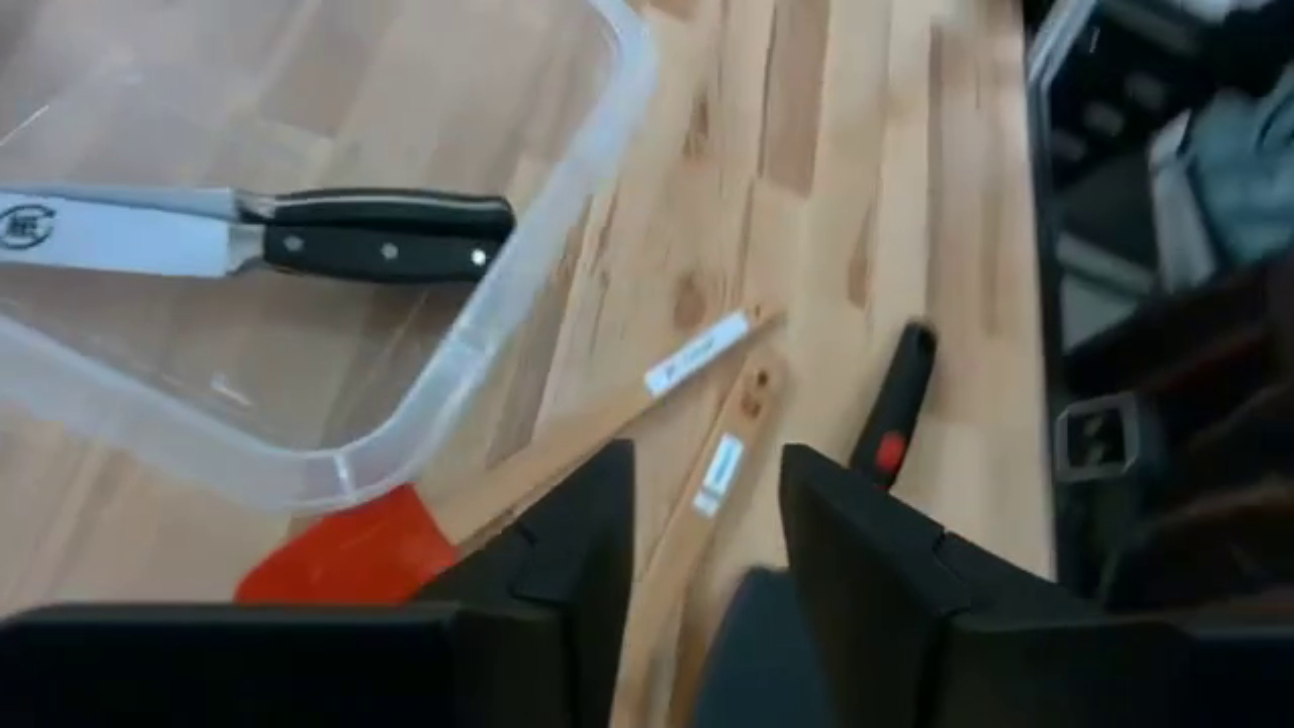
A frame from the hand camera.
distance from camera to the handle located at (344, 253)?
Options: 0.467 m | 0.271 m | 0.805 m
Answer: 0.271 m
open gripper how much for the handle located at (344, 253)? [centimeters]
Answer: 2.0 cm.
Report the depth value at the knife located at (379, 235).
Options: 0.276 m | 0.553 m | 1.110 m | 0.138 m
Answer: 0.276 m
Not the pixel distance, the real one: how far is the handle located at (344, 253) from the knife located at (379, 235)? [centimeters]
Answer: 1.6 cm.
